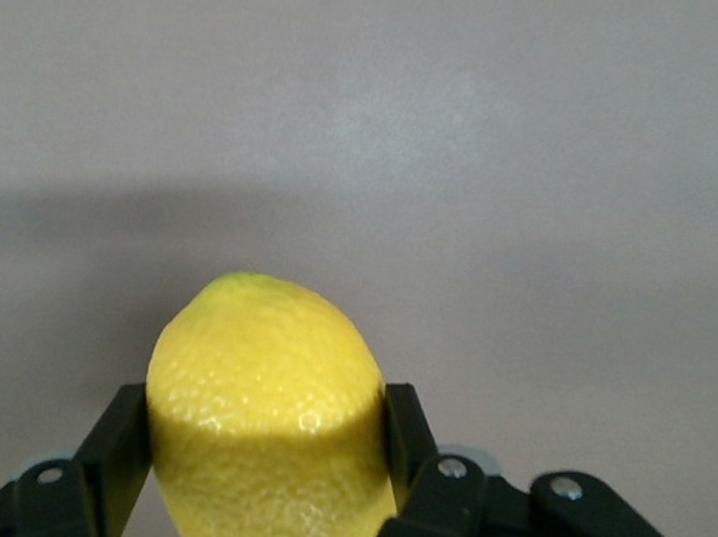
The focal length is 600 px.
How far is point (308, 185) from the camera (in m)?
0.331
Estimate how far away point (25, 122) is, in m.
0.325
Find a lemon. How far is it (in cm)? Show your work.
Pixel: (264, 380)
Edges: (149, 427), (383, 406)
Apparent size = √((383 − 149)² + (427 − 406)²) = 235 px
True size ≈ 5.7 cm
Depth = focal length × true size ÷ apparent size = 600 × 5.7 ÷ 235 = 14.6 cm
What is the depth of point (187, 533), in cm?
13.7
